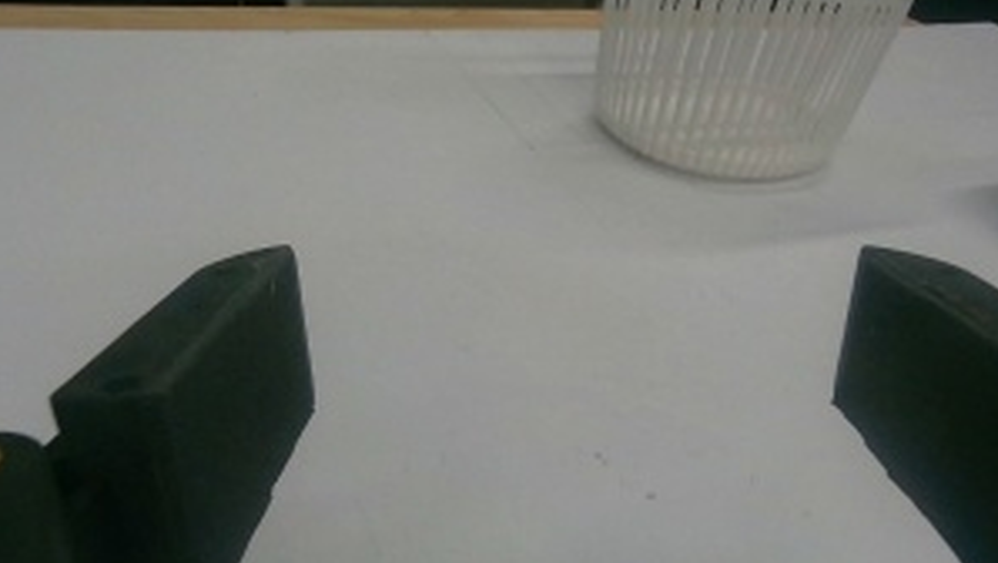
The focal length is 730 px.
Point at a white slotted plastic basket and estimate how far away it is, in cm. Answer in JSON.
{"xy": [755, 21], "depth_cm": 28.2}
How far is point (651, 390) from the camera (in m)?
0.217
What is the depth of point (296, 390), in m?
0.101
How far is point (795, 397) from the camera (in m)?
0.225
